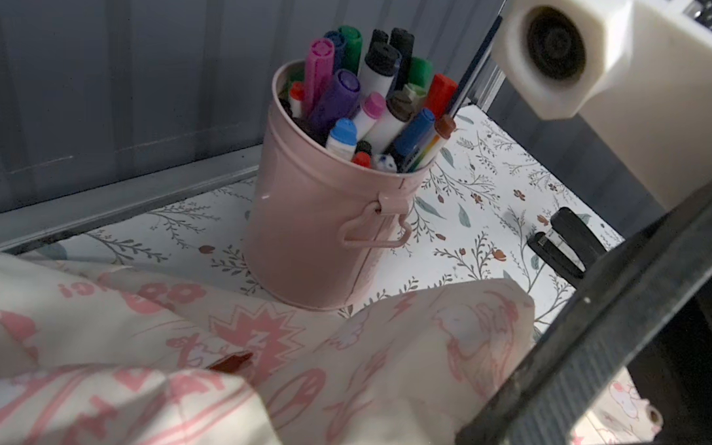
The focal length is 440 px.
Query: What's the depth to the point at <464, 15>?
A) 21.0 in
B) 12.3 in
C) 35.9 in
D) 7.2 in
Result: A
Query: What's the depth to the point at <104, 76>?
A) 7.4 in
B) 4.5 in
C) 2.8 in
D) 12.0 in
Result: D
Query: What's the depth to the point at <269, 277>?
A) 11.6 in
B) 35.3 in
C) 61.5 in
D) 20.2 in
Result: A
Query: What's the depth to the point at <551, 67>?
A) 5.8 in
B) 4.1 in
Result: B
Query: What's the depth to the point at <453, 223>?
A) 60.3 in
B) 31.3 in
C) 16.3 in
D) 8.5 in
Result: C
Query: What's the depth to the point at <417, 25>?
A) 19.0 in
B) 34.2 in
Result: A
